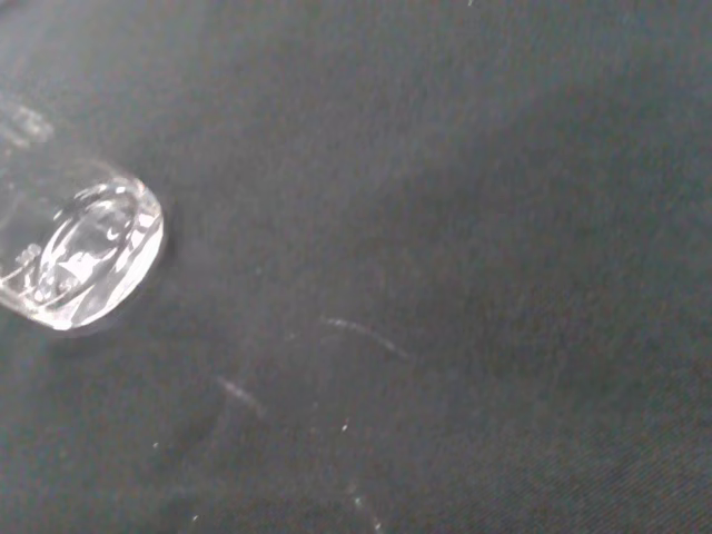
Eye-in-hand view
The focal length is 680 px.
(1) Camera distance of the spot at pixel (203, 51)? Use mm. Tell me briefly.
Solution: That's 316 millimetres.
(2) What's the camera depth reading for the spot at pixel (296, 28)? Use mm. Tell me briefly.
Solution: It's about 288 millimetres away.
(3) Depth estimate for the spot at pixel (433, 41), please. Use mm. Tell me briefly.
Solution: I'd estimate 239 millimetres.
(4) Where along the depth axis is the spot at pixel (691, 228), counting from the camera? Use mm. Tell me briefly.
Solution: The spot at pixel (691, 228) sits about 156 millimetres away.
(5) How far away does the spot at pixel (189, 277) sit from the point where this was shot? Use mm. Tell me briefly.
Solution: I'd say 233 millimetres.
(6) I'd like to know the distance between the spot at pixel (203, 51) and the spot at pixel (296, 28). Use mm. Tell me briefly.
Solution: I'd say 53 millimetres.
